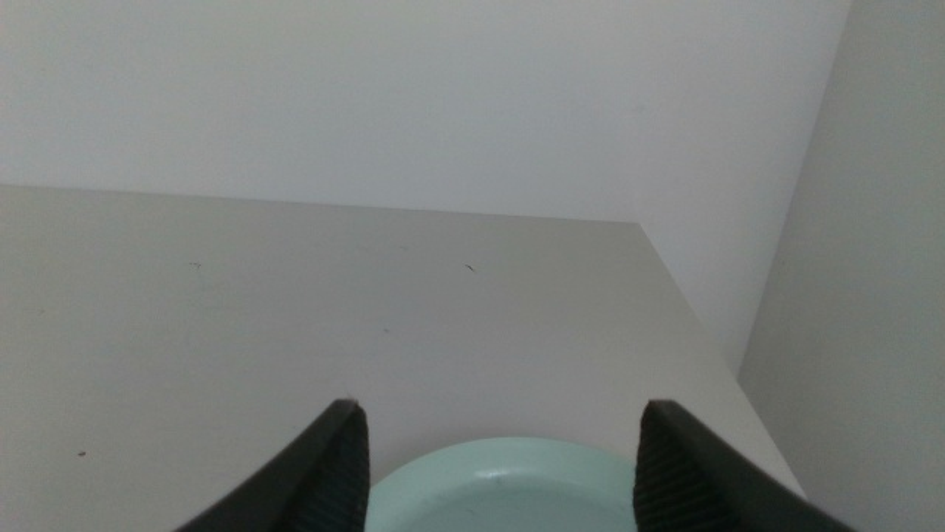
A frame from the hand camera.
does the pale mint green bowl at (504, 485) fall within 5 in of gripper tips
no

